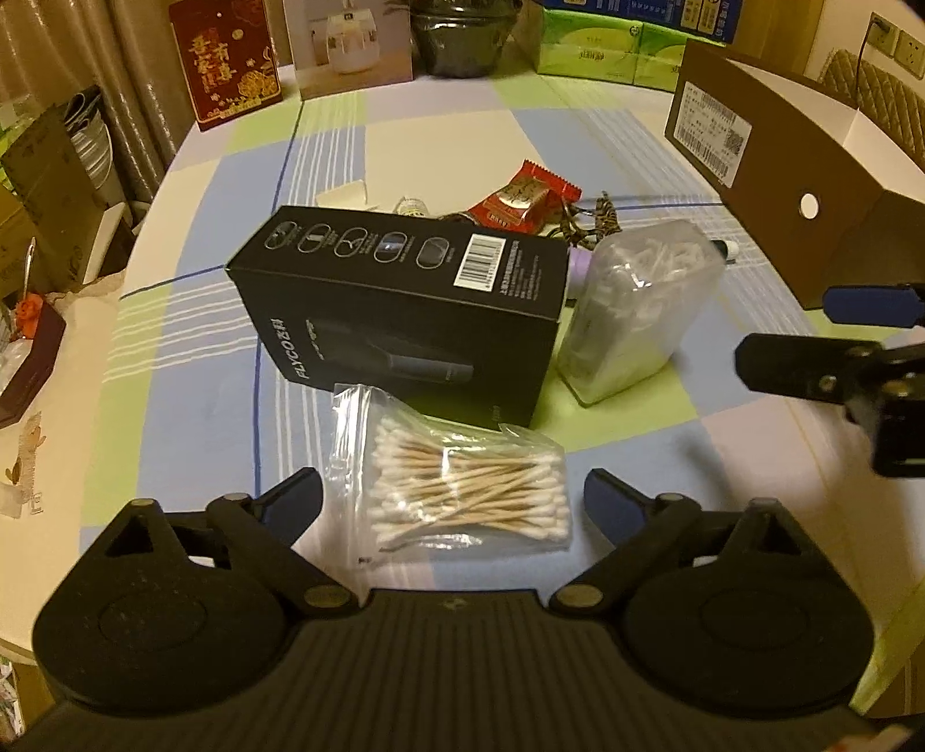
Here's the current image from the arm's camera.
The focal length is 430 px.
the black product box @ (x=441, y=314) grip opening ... 2.8 inches
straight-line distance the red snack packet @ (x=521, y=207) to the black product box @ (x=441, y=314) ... 5.9 inches
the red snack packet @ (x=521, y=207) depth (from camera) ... 10.0 inches
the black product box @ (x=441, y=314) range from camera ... 5.4 inches
